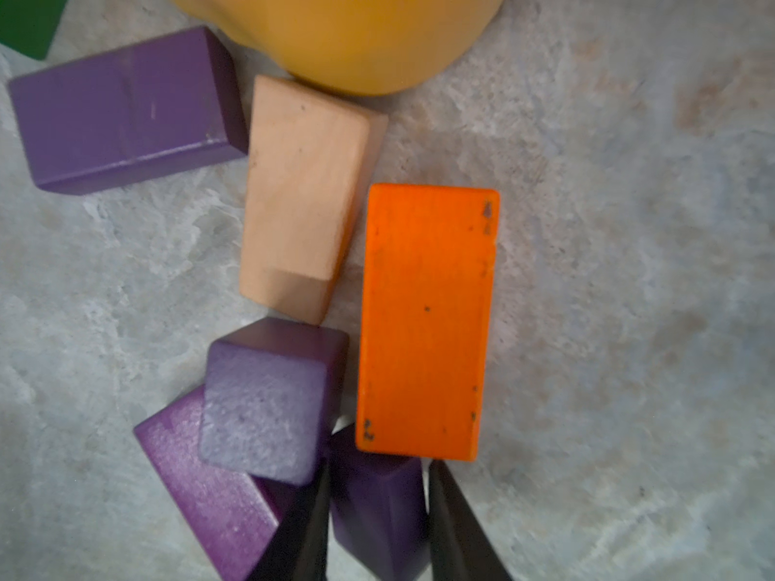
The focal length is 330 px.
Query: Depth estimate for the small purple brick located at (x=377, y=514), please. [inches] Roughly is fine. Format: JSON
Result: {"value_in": 3}
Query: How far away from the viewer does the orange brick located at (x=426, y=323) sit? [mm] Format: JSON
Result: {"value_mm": 73}
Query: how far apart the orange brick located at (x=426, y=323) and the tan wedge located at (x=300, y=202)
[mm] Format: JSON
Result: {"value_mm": 44}
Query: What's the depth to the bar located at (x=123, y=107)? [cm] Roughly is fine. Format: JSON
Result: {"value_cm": 9}
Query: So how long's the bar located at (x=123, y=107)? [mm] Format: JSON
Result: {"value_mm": 59}
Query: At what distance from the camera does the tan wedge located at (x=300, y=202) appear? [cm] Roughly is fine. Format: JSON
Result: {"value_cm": 8}
